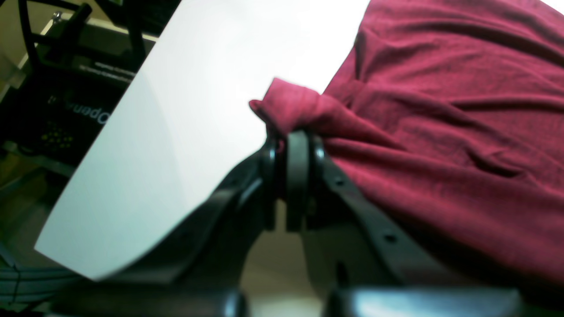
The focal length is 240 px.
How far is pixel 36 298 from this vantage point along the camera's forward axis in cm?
43.1

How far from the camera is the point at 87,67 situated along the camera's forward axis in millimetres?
795

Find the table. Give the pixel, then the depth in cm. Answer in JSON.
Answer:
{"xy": [185, 110], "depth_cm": 24.6}

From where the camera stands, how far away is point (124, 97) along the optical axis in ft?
0.85

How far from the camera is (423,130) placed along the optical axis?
224 mm

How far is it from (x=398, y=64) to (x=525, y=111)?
128mm

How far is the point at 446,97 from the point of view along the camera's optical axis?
0.24 meters

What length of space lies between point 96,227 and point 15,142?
838 mm

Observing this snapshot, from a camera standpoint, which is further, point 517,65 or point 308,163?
point 517,65

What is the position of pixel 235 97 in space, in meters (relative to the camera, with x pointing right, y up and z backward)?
(-0.054, 0.066, -0.248)

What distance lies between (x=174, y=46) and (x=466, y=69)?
12.72 inches

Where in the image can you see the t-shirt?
(295, 110)

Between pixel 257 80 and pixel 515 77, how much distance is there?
10.35 inches

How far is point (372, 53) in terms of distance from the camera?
255 millimetres

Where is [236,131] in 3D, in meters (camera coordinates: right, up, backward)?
(-0.049, 0.028, -0.233)

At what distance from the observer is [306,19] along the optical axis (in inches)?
11.01

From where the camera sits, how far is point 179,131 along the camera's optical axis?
23.8 centimetres

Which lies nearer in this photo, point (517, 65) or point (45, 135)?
point (517, 65)

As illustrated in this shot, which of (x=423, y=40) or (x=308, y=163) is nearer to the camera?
(x=308, y=163)
